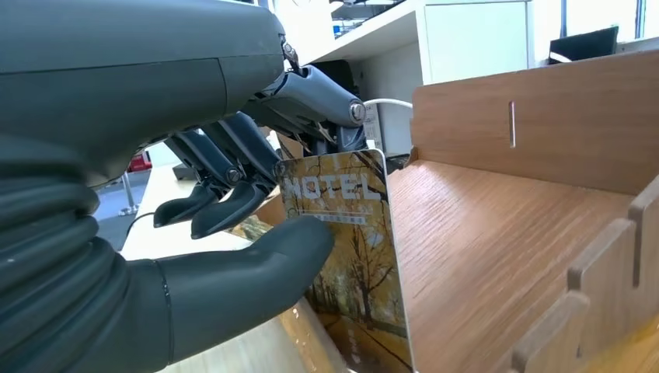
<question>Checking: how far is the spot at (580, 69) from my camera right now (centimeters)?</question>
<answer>16.1 centimeters</answer>
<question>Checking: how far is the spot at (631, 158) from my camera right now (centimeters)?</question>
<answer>15.2 centimeters</answer>
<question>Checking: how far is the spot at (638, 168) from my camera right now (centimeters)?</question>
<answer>15.0 centimeters</answer>
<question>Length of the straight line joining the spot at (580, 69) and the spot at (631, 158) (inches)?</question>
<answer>1.9 inches</answer>
